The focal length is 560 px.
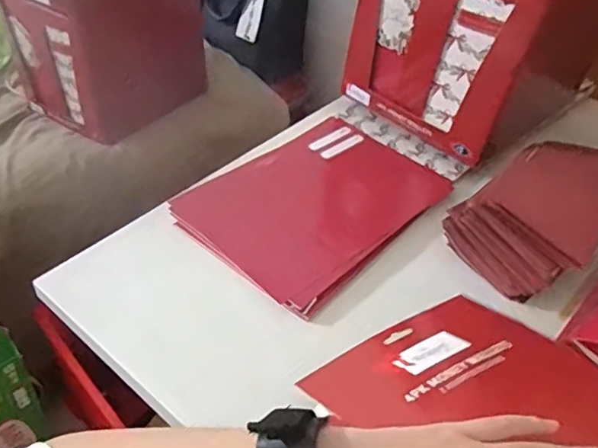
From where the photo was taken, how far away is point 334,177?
80.0 cm

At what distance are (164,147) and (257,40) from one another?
0.332 m

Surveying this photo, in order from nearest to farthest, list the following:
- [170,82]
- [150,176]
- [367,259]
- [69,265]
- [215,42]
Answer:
[69,265] < [367,259] < [150,176] < [170,82] < [215,42]

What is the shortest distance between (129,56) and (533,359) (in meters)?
0.713

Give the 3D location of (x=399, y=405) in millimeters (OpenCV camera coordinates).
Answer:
(67, 124, 377)

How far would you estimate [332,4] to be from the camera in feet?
3.532

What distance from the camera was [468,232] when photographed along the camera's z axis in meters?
0.552

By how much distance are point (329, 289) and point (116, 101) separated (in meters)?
0.548

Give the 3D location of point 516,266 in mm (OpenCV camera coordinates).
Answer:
(195, 41, 535)

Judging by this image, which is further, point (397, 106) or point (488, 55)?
point (397, 106)

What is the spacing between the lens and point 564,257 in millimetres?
507

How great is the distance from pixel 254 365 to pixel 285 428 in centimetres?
26.0

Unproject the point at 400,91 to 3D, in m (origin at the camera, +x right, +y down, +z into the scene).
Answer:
(0.124, -0.163, 0.755)

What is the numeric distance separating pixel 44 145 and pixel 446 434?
72.6 cm

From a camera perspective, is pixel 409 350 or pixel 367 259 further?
pixel 367 259

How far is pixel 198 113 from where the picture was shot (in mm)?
926

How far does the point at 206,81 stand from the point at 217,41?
159 millimetres

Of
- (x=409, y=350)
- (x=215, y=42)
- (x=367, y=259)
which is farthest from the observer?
(x=215, y=42)

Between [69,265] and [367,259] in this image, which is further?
[367,259]

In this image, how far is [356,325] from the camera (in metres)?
0.503

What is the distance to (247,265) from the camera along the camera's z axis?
65.9 centimetres

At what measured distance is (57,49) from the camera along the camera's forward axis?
787 millimetres

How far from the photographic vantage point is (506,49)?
0.589 metres
